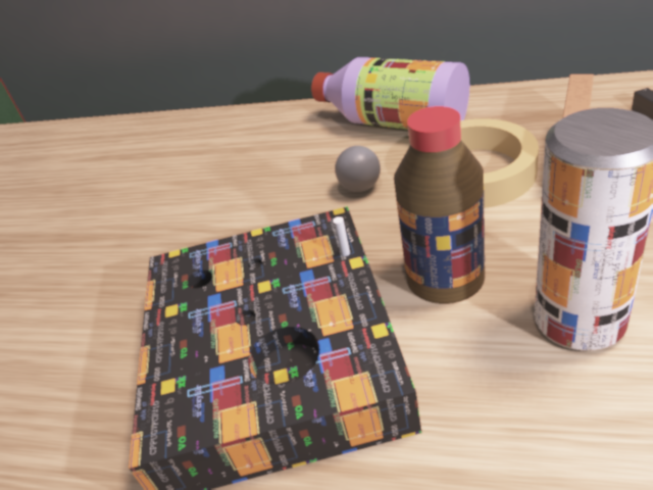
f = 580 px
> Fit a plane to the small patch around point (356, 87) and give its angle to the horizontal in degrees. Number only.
56
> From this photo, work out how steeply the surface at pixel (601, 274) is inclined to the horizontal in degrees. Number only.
90
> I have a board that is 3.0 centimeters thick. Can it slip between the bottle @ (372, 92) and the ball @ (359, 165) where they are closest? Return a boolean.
True
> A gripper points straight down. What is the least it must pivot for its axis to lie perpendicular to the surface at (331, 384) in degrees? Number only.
0
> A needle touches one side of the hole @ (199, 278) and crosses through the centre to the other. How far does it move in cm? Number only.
1.8
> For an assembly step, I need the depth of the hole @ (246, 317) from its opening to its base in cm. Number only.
0.5
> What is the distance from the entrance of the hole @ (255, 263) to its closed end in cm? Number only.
0.4
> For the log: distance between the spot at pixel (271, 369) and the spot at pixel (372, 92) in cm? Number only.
30.6
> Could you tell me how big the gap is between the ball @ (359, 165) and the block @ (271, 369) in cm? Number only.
5.8
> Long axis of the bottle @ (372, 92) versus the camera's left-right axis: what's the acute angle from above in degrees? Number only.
31
